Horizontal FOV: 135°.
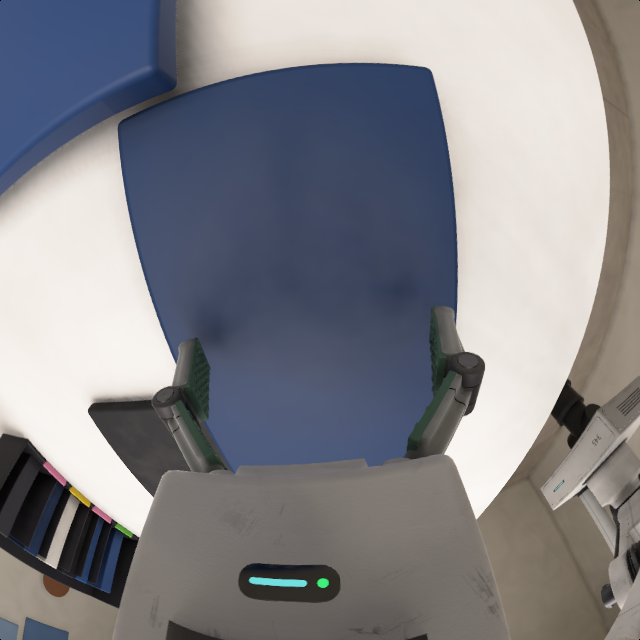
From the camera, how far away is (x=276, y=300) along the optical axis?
17.2 cm

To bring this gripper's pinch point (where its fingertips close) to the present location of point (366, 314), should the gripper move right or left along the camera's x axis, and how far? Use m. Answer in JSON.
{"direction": "right", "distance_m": 0.035}

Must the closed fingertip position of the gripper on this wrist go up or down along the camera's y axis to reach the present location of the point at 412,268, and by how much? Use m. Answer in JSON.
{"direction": "up", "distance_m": 0.046}

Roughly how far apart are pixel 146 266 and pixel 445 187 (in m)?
0.205

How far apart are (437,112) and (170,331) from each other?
23.7 cm

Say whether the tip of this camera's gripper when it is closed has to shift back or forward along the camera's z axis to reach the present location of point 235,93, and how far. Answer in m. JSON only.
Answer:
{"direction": "back", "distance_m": 0.040}

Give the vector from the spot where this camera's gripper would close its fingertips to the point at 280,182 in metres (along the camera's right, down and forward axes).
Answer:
(-0.019, -0.092, -0.014)

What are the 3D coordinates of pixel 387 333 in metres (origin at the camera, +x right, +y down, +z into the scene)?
(0.048, 0.010, 0.188)

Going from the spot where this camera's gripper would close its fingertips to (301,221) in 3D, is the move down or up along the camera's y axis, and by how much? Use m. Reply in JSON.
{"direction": "up", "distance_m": 0.070}

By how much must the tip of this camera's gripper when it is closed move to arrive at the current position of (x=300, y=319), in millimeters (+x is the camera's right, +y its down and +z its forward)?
(-9, -12, 20)

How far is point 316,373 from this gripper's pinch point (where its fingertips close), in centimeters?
4.6

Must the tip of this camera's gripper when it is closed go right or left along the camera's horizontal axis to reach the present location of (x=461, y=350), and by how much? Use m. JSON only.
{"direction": "right", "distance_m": 0.067}

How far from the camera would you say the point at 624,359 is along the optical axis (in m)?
1.162

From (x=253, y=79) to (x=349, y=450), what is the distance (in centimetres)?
29.8

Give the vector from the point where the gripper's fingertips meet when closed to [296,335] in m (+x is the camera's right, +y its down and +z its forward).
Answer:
(-0.012, -0.001, 0.024)

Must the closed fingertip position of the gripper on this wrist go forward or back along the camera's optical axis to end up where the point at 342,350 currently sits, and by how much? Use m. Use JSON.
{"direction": "forward", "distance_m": 0.032}

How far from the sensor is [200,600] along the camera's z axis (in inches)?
1.10

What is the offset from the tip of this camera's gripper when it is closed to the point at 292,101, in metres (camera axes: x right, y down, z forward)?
(-0.013, -0.141, -0.034)

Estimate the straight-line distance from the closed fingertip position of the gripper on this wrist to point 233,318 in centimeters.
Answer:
5.7

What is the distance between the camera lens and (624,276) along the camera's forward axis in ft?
3.635
